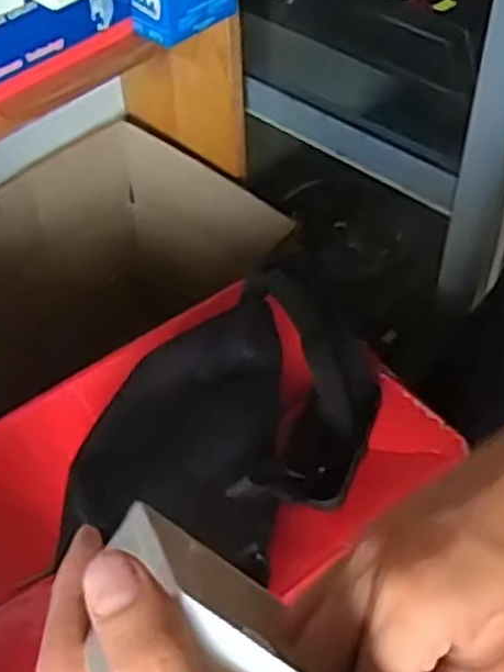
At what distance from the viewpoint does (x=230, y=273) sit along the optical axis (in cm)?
104.6

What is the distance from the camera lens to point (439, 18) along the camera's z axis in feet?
2.310

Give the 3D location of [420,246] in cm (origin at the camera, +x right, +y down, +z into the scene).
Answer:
(25.4, -13.7, 121.0)

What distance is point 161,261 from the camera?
107.0 cm

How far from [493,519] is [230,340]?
322 millimetres

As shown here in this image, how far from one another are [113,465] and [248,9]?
1.895 feet

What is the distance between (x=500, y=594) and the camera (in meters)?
0.260

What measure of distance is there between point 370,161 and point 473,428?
0.300 m

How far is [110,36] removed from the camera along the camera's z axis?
67.6 centimetres

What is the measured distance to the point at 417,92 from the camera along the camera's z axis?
0.770 metres

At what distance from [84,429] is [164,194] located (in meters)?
0.456

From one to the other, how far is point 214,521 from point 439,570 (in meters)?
0.254

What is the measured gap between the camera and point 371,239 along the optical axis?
47.61 inches

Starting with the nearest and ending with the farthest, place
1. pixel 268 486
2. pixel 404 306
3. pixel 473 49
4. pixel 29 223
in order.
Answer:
1. pixel 268 486
2. pixel 473 49
3. pixel 29 223
4. pixel 404 306

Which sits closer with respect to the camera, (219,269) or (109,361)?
(109,361)

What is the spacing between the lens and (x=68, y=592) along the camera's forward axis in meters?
0.277

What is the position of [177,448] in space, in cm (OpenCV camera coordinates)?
(-4.8, 7.1, 51.0)

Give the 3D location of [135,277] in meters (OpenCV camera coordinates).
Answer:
(-0.160, -0.081, 1.076)

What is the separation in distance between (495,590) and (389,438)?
33.1cm

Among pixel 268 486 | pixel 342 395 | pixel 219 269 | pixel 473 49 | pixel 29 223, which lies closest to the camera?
pixel 268 486

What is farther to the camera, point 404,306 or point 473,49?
point 404,306

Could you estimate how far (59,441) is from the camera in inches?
24.10

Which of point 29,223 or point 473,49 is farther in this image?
point 29,223
